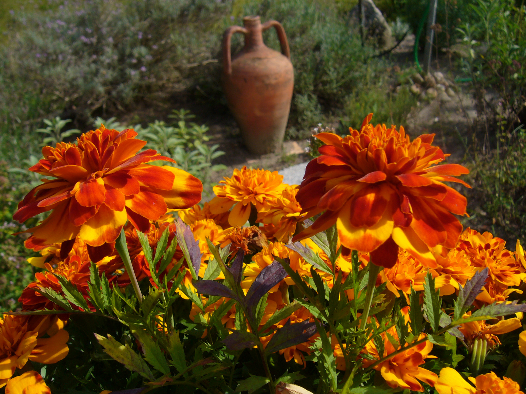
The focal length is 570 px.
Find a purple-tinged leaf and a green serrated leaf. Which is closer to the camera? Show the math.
Purple-tinged leaf: at (189, 247), depth ≈ 19.5 cm
Green serrated leaf: at (432, 302), depth ≈ 16.7 cm
Comparison: 16.7 < 19.5
Answer: green serrated leaf
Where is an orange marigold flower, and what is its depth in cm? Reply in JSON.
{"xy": [103, 190], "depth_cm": 17.0}
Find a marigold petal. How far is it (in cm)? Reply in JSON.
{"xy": [363, 232], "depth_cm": 15.3}
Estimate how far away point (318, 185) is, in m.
0.171
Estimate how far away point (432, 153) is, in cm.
16.8
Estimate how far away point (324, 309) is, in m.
0.172
